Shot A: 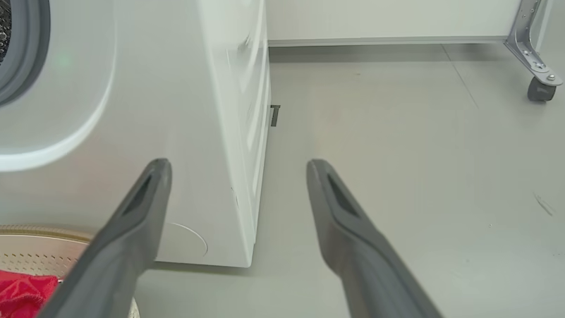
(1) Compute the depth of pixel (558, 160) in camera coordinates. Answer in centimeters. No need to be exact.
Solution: The range from the camera to pixel (558, 160) is 70 cm.
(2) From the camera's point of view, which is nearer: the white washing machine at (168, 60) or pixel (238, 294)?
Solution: Comparing how far the white washing machine at (168, 60) and pixel (238, 294) are from the camera, the nearer is the white washing machine at (168, 60).
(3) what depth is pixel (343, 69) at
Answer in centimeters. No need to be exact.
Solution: The distance between the lens and pixel (343, 69) is 97 cm.
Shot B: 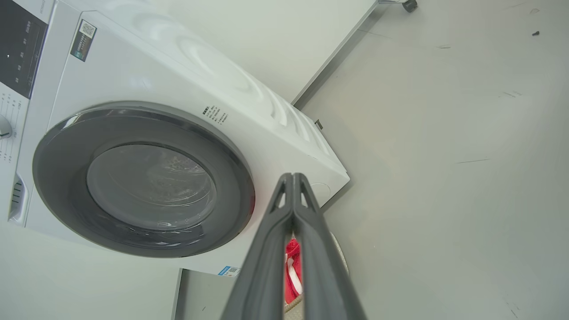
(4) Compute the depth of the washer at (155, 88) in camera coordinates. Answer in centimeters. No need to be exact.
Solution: The estimated depth of the washer at (155, 88) from the camera is 41 cm.
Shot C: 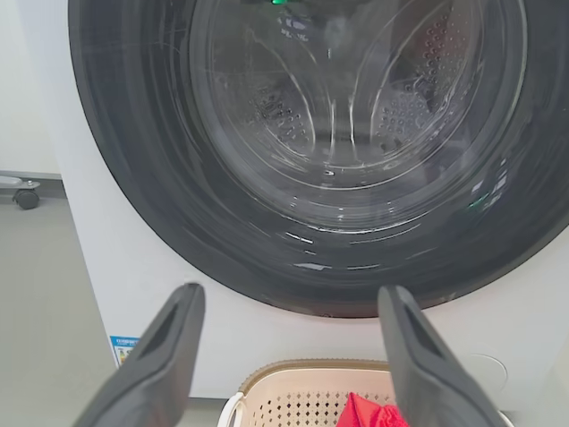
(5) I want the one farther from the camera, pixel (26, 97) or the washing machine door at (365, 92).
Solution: Of the pair pixel (26, 97) and the washing machine door at (365, 92), the one farther out is pixel (26, 97).
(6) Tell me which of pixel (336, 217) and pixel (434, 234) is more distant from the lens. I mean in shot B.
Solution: For pixel (336, 217) versus pixel (434, 234), the deeper object is pixel (336, 217).
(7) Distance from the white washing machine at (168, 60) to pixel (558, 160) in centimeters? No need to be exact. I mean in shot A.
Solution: The distance of pixel (558, 160) from the white washing machine at (168, 60) is about 73 cm.
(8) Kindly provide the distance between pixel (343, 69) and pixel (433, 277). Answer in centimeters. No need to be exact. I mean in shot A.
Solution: Measured in 3D, the distance from pixel (343, 69) to pixel (433, 277) is 60 cm.
